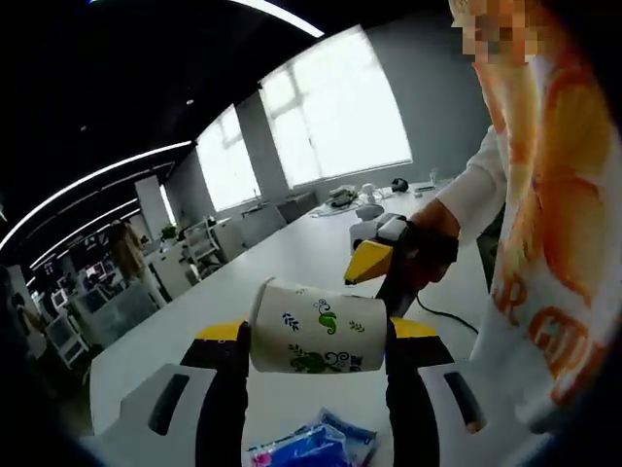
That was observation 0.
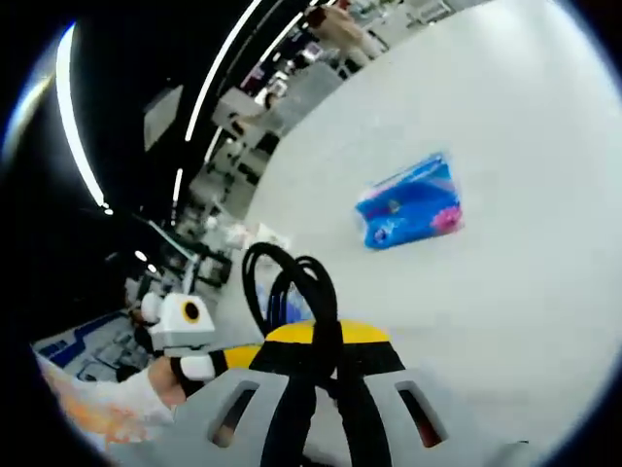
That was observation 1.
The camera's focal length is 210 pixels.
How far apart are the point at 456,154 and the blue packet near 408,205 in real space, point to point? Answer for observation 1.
0.1 meters

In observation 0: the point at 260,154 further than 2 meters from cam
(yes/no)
yes

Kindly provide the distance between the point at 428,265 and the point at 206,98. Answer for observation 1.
5.2 meters

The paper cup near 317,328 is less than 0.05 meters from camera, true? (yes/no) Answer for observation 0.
no

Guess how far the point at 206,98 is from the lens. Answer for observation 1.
3.4 meters

